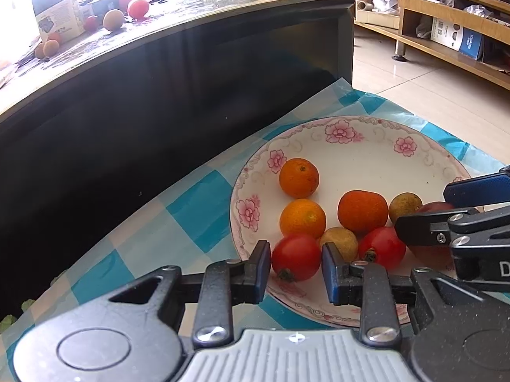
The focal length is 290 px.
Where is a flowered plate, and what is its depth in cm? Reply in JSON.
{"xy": [372, 140], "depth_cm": 25.2}
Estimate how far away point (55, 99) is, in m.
0.144
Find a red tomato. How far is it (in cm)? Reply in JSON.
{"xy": [296, 257], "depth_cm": 14.6}
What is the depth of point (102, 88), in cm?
16.7
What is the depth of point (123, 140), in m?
0.200
